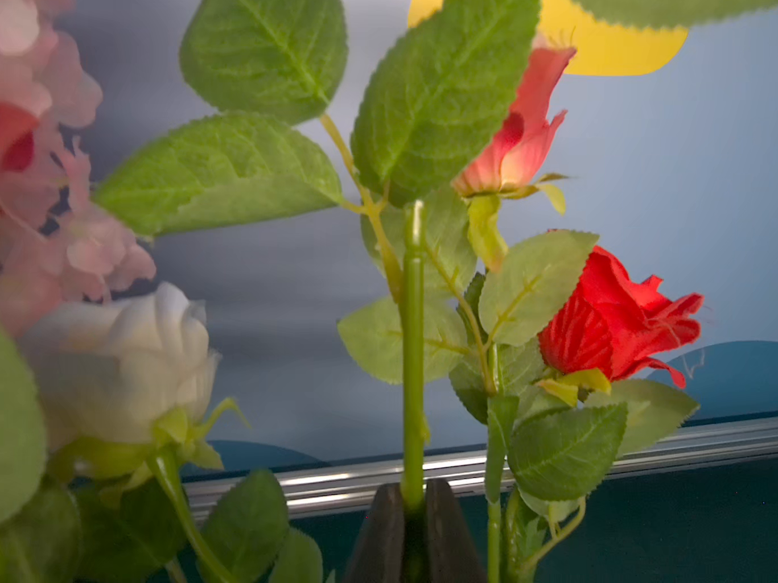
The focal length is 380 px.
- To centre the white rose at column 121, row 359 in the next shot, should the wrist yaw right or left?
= left
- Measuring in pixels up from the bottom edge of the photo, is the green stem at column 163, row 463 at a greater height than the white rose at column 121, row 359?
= no
